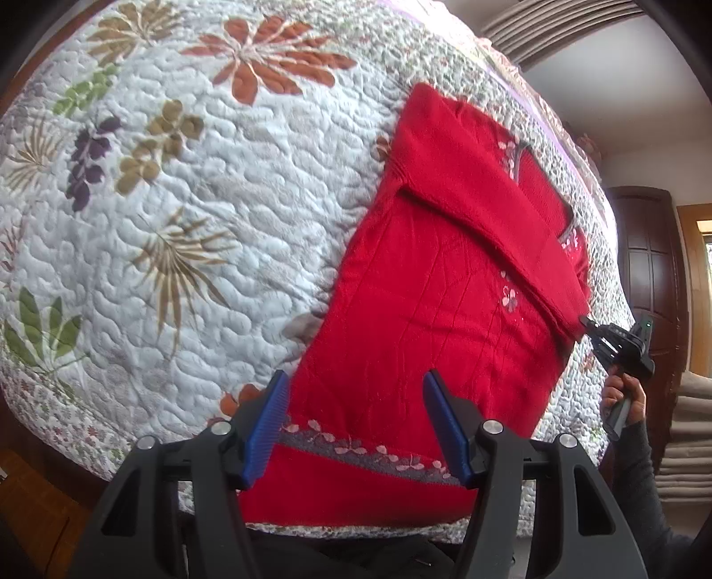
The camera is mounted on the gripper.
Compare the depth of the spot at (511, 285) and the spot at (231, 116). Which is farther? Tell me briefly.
The spot at (511, 285), I'd say.
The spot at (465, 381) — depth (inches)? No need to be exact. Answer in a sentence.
That's 11 in.
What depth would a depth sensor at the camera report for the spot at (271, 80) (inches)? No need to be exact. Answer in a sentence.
I'd say 8 in.
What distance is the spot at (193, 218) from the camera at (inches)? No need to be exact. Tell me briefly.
Around 8 in.
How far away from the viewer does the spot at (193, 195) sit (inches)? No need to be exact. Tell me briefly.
Maybe 8 in.
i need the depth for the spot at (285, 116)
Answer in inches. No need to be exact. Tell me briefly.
9 in.
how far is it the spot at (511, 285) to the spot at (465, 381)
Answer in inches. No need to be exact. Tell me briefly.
Approximately 6 in.
